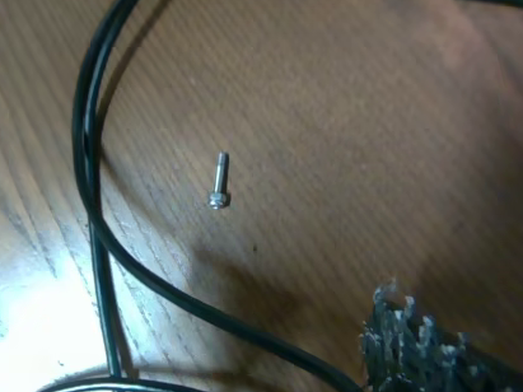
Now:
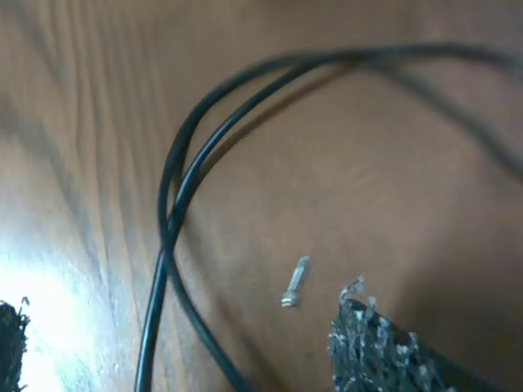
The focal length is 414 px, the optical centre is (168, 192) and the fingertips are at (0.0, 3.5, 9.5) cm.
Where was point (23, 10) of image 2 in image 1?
out of view
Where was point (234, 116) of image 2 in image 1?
[115, 37]
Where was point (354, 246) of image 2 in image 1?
[270, 124]
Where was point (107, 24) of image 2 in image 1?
out of view
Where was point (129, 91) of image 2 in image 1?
[4, 52]
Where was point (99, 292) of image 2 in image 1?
[36, 259]
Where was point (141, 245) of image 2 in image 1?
[62, 199]
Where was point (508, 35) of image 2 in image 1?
out of view
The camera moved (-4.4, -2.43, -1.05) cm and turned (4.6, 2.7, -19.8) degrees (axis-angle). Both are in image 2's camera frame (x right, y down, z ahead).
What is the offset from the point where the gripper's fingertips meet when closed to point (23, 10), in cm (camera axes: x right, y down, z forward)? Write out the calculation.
Same point in image 1: out of view, so can't triangulate
Depth ≈ 23.3 cm
Right of the camera = (x − centre x) × depth ÷ focal length = (23 − 168) × 23.3 ÷ 414 = -8.2 cm
Down from the camera = (y − centre y) × depth ÷ focal length = (10 − 192) × 23.3 ÷ 414 = -10.2 cm
Offset = (right, down, depth) − fingertips = (-8.2, -10.2, 23.3) − (0.0, 3.5, 9.5) = (-8.2, -13.7, 13.8) cm
Would closing now pinch that exact spot? no
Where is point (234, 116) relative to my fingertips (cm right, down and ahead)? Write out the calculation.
Same point in image 1: (115, 37)
Lens distortion: small
With the camera's turn undone = (115, 37) rotated by (-4.6, -2.7, 19.8) degrees = (146, 61)
Disparity in x = 146 − 234 = -88 px
Pixels from centre = 146 − 168 = -22 px
Depth = (focal length × move right − pixels from centre × move ahead) ÷ disparity = (414 × (-4.4) − (-22) × (-1.05)) ÷ (-88) = (-1821.6 − 23.1) ÷ (-88) = -1844.7 ÷ (-88) = 21.0 cm
Right of the camera = (x − centre x) × depth ÷ focal length = (234 − 168) × 21.0 ÷ 414 = 3.3 cm
Down from the camera = (y − centre y) × depth ÷ focal length = (116 − 192) × 21.0 ÷ 414 = -3.9 cm
Offset = (right, down, depth) − fingertips = (3.3, -3.9, 21.0) − (0.0, 3.5, 9.5) = (3.3, -7.4, 11.5) cm
Would closing now pinch that exact spot? no
